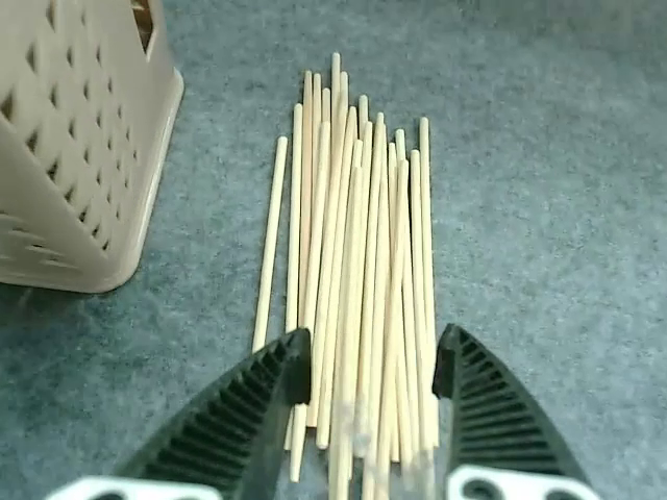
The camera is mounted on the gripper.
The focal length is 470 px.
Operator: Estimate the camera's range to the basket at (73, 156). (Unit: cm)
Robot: 16.2
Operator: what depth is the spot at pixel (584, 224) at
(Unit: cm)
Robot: 29.7
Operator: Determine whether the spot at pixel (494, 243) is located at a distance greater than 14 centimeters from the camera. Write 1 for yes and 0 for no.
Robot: 1
